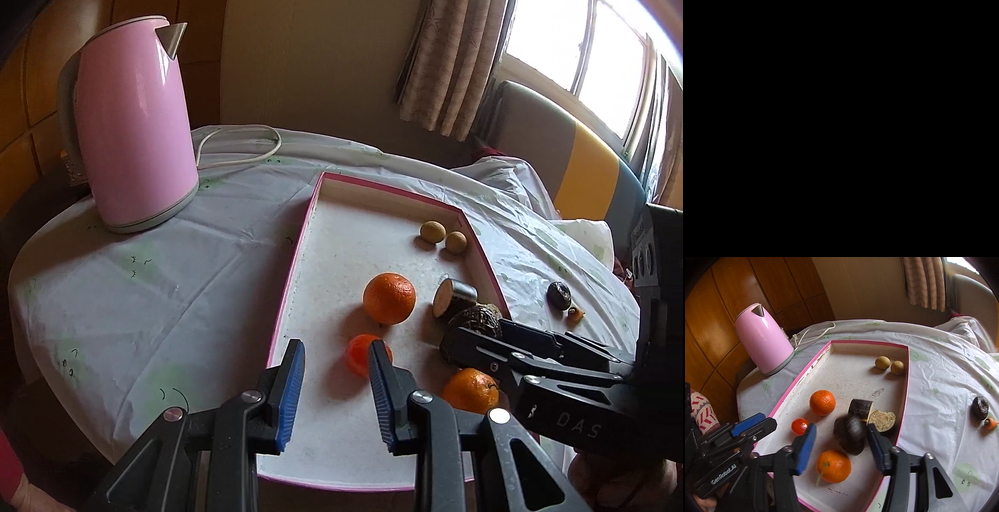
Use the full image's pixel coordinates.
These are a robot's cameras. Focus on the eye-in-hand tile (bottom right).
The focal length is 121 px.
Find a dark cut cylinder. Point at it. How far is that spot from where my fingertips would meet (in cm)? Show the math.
Where the fingertips would meet: pixel (842, 427), depth ≈ 12.9 cm
Dark cut cylinder: pixel (860, 409), depth ≈ 14.2 cm
Forward = object depth - fingertip depth = 14.2 - 12.9 = 1.3 cm
Right of the fingertips ≈ 2.2 cm
Down from the fingertips ≈ -1.9 cm
Straight-line distance = √(forward² + right² + down²) = √(1.3² + 2.2² + (-1.9)²) = 3.2 cm
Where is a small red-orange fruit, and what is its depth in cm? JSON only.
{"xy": [800, 426], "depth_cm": 16.0}
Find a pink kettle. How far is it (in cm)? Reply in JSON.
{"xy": [763, 345], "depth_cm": 28.5}
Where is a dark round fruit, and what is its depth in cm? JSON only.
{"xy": [850, 433], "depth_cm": 11.7}
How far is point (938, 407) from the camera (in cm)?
14.4
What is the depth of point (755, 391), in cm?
32.3
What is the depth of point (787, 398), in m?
0.208
